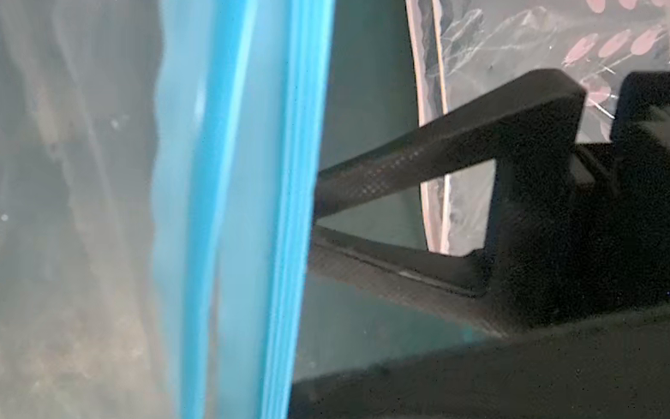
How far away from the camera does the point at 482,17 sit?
40.9cm

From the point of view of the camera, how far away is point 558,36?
1.522ft

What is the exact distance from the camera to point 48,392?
253mm

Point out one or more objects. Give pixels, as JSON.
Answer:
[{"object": "blue strip", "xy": [231, 92]}]

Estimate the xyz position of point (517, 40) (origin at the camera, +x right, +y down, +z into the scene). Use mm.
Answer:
(120, -112, 437)

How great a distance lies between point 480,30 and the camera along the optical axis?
409mm

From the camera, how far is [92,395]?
26.7 cm

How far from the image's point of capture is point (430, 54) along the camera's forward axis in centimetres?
38.8

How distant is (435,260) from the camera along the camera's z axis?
173 mm

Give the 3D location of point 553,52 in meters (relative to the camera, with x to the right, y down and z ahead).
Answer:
(0.152, -0.110, 0.466)

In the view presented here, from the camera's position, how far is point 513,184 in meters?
0.165
